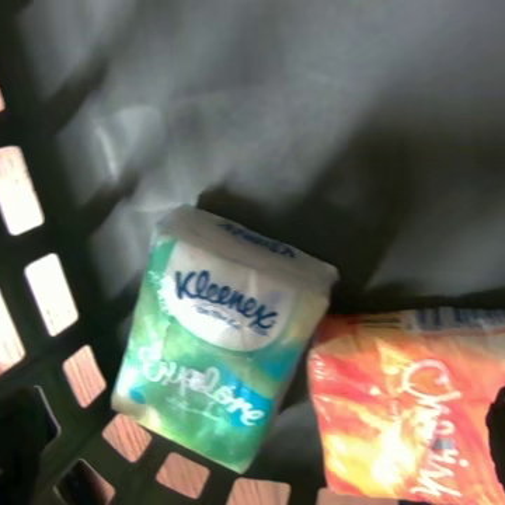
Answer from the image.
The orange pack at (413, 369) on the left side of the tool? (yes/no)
No
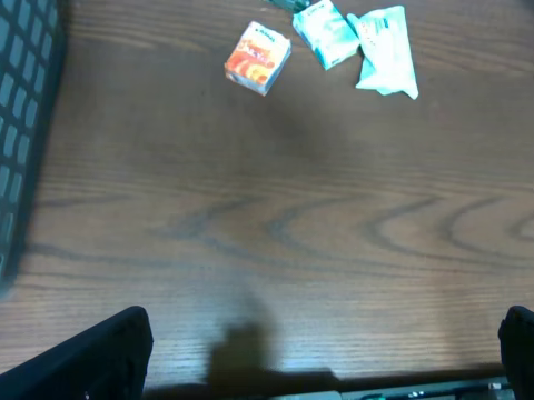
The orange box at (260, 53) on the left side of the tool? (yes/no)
Yes
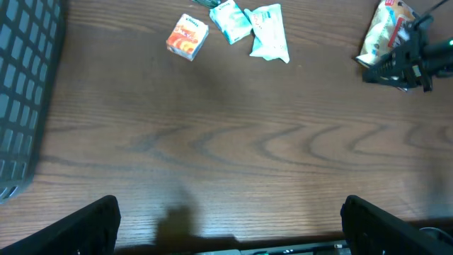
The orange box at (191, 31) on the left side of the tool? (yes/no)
Yes
